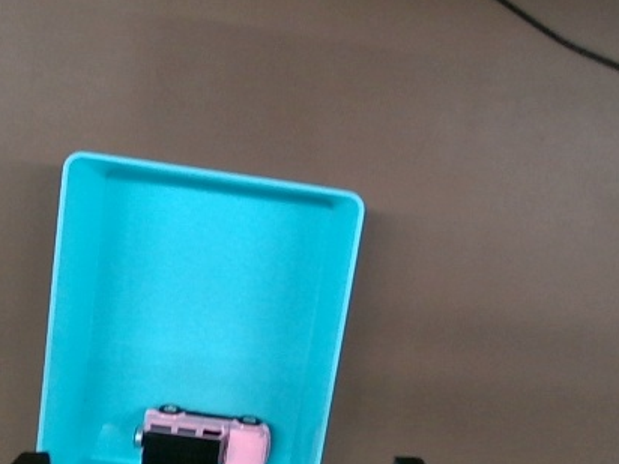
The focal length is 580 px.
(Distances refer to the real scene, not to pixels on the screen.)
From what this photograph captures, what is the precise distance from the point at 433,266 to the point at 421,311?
0.153 feet

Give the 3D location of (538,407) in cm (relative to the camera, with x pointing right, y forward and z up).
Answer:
(23.6, 60.9, -18.2)

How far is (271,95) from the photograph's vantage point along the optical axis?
556mm

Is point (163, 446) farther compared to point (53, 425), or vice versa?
point (163, 446)

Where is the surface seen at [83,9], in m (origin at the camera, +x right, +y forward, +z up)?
(-0.210, 0.532, 0.206)

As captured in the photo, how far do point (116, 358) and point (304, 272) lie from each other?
20.6 centimetres

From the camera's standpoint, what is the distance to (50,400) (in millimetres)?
476

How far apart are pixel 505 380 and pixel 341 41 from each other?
0.376 meters

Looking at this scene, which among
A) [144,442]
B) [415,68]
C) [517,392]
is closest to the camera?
[144,442]

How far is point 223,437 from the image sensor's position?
1.769ft

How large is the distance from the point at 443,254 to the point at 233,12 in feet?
1.008

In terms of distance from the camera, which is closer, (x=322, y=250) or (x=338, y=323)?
(x=338, y=323)

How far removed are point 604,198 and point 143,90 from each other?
18.20 inches

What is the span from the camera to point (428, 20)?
0.565 metres

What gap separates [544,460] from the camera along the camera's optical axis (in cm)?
61.5

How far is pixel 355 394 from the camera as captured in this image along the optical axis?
1.936 ft

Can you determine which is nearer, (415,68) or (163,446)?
(163,446)

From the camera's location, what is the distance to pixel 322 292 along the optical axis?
562mm

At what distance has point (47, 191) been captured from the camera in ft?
1.780

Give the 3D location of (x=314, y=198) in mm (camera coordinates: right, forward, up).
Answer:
(4, 540, 30)

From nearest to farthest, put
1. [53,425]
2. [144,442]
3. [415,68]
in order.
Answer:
1. [53,425]
2. [144,442]
3. [415,68]

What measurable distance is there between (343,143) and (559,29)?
0.762 feet

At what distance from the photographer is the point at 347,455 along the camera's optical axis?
0.595 m
